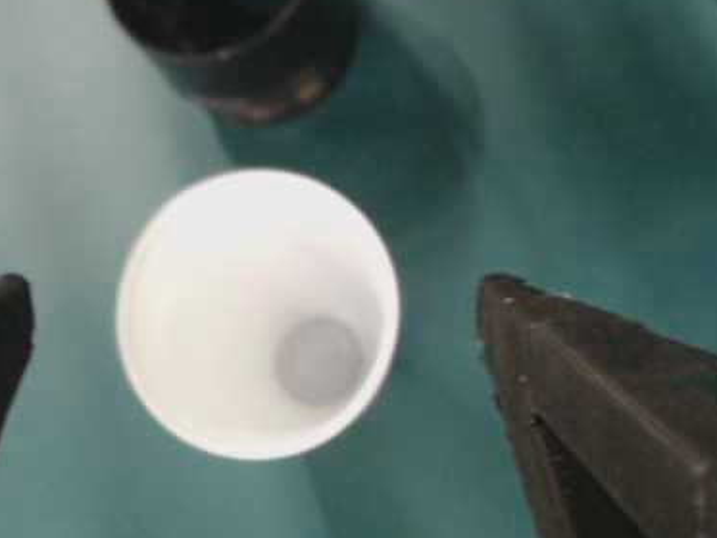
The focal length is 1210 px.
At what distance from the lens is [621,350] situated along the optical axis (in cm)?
9.3

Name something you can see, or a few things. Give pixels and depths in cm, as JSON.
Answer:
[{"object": "cup", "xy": [260, 312], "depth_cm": 38.3}]

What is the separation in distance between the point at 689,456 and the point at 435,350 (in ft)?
1.013

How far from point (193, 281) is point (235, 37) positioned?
0.348 ft

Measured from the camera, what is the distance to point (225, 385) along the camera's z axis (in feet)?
1.196

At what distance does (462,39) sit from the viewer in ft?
1.340

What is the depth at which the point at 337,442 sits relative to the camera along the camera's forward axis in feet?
1.245

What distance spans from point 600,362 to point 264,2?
0.349 m

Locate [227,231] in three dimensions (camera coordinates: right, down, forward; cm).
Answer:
(-3.8, -1.1, 34.9)

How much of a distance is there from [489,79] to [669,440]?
1.105 feet

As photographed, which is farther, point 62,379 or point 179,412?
point 62,379

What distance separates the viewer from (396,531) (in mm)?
368

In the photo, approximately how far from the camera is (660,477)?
3.00 inches

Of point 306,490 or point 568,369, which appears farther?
point 306,490

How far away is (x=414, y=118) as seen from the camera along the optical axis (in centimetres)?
40.4

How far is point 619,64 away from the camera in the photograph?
1.293 feet

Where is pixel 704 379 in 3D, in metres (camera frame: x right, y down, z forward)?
(0.024, 0.008, 0.085)
